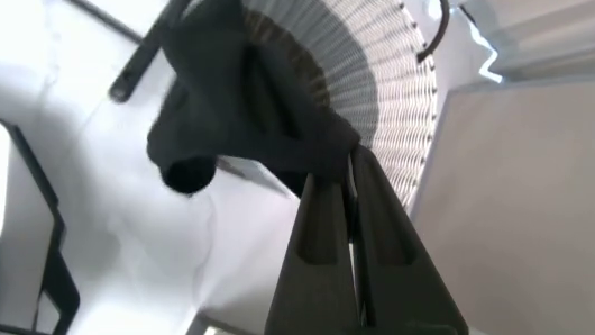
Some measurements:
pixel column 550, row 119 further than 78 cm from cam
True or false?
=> true
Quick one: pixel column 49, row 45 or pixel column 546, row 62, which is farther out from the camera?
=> pixel column 546, row 62
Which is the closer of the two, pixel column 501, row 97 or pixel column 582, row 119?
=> pixel column 582, row 119
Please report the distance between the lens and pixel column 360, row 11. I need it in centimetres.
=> 64.3
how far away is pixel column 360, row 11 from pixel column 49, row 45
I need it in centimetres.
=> 61.0
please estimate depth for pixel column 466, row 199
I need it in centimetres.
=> 111.2
